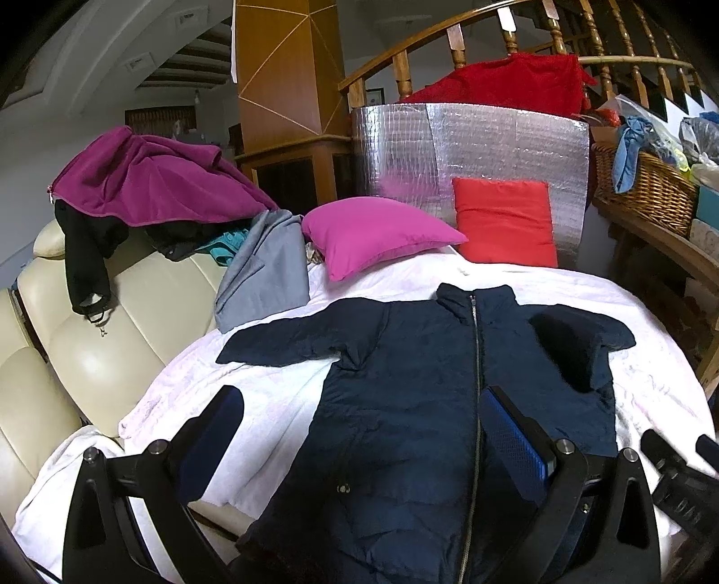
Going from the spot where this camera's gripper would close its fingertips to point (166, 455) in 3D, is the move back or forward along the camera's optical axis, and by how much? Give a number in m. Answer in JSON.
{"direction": "back", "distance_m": 0.072}

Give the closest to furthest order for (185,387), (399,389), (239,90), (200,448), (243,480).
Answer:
1. (200,448)
2. (243,480)
3. (399,389)
4. (185,387)
5. (239,90)

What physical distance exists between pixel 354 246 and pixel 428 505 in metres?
0.540

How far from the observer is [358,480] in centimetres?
27.0

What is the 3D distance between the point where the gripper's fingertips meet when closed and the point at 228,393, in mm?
62

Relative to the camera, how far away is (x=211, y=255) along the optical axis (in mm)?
676

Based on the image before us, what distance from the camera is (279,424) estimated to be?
1.217 feet

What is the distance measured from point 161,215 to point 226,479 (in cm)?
56.6

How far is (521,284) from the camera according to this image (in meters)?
0.653

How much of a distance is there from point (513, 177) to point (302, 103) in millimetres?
852

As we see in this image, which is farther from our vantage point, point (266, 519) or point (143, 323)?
point (143, 323)

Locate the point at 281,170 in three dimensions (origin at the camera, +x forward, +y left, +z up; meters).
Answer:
(0.950, 0.303, 0.536)

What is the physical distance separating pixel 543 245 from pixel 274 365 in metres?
0.923

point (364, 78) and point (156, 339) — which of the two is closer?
point (156, 339)

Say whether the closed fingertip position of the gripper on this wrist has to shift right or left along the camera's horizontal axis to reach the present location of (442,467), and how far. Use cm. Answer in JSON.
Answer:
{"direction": "right", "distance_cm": 9.7}

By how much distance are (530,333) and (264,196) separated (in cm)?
92.7

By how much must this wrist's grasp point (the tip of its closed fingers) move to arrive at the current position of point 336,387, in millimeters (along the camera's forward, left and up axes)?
(276, 34, -85)

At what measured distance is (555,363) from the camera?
1.240 feet

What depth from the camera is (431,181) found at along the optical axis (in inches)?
39.43

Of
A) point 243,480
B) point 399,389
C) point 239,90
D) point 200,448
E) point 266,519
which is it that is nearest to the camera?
point 200,448

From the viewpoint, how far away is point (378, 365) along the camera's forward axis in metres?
0.439

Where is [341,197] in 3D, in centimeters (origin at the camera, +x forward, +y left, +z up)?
(103.1, 6.8, 43.8)

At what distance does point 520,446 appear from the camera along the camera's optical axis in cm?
6.9

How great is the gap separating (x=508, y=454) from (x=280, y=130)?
44.27 inches

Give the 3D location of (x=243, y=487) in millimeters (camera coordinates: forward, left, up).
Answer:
(288, 154, -240)

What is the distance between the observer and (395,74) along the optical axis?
835 mm

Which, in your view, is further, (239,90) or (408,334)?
(239,90)
